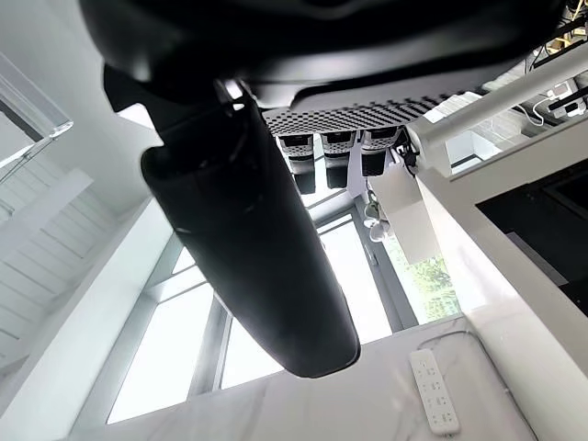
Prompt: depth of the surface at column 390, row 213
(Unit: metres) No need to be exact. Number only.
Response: 0.80

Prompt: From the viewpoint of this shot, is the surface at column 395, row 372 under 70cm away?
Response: No.

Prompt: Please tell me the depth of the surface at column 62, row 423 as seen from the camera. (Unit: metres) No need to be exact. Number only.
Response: 1.65

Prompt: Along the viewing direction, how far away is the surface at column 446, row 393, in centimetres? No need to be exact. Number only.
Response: 72

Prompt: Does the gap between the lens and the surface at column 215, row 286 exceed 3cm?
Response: Yes.

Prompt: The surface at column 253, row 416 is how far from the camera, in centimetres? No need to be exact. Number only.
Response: 99

